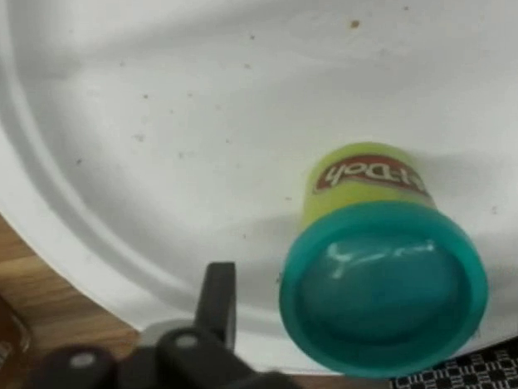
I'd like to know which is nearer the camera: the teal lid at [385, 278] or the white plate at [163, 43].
the teal lid
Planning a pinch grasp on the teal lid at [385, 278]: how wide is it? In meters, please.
0.049 meters
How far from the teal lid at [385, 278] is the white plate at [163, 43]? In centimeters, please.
8.9 centimeters
